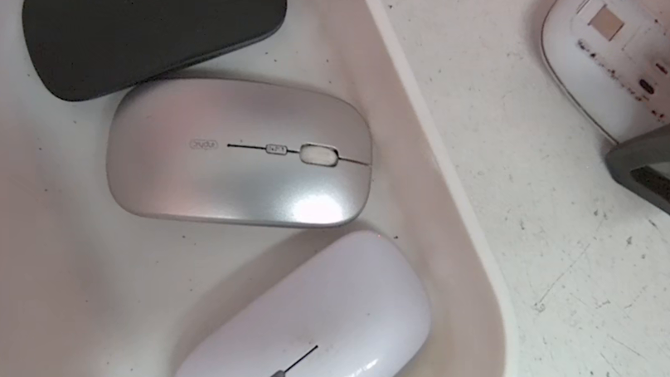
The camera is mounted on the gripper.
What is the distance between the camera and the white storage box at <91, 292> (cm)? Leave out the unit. 23.6
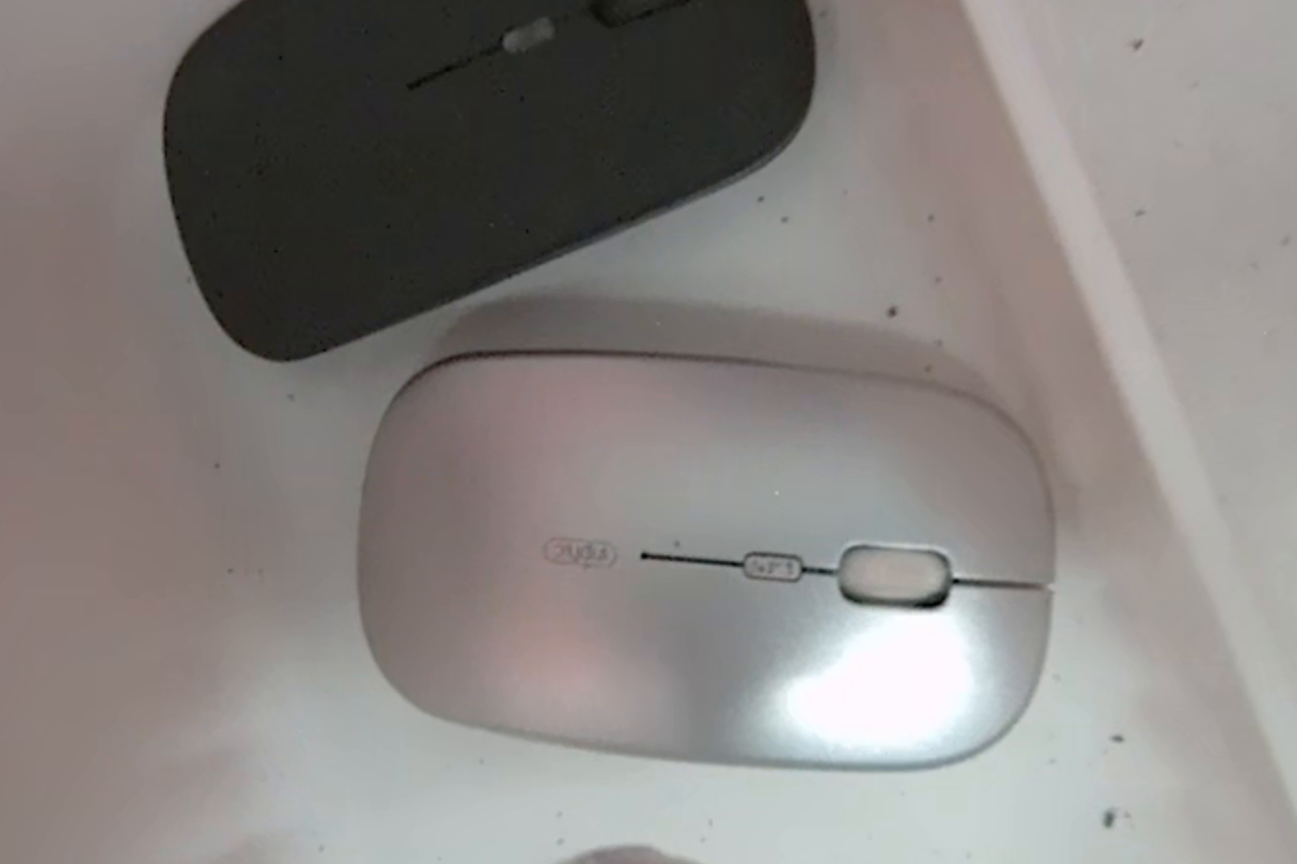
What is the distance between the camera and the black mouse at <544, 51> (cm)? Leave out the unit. 20.3
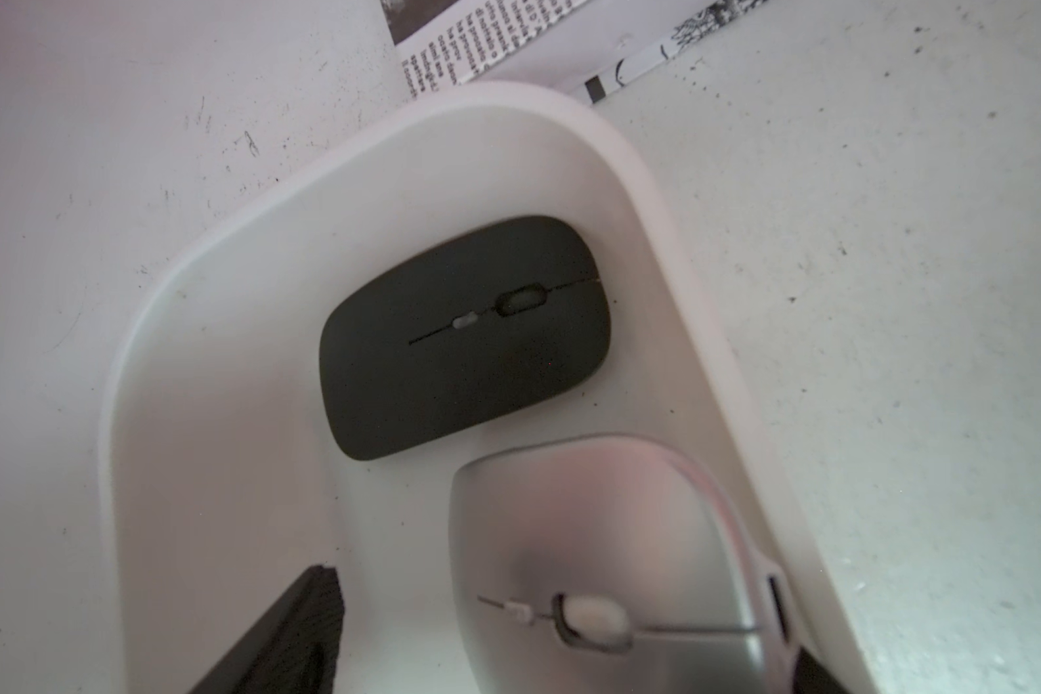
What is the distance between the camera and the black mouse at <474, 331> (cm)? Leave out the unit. 13.9
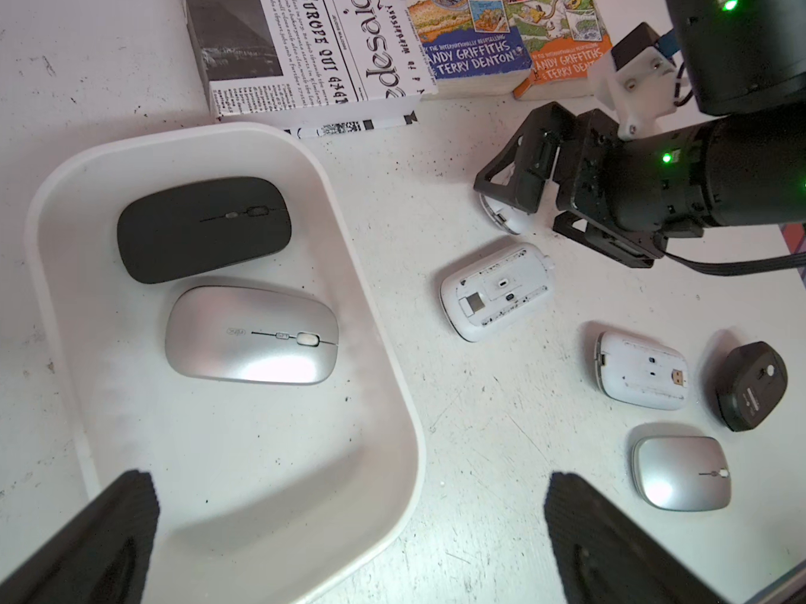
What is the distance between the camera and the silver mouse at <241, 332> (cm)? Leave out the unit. 25.3
